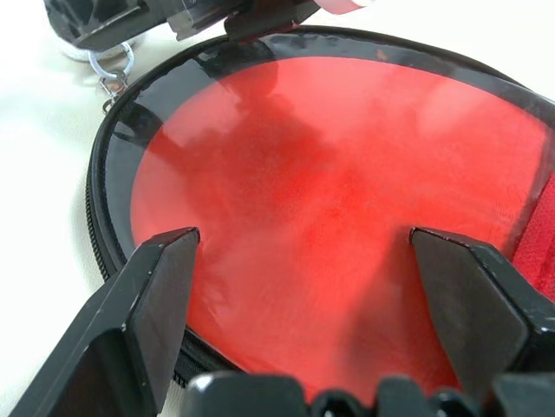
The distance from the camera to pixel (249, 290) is 10.2 cm.
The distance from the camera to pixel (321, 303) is 9.9 cm.
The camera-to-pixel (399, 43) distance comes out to 17.5 cm.
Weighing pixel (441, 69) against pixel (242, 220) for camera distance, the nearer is pixel (242, 220).
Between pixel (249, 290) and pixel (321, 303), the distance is 2.1 cm.
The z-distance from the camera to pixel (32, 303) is 10.8 cm.
